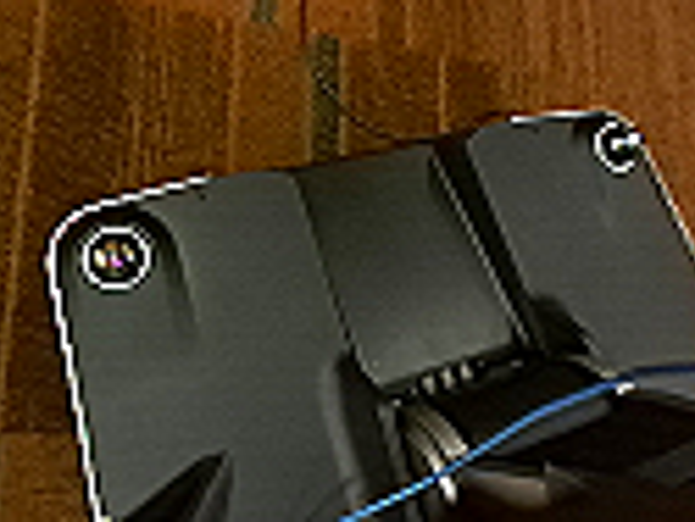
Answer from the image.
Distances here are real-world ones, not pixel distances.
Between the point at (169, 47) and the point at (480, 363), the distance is 21.9 in.
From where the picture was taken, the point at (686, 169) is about 41.8 in away.
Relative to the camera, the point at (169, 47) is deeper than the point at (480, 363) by 6.3 in.
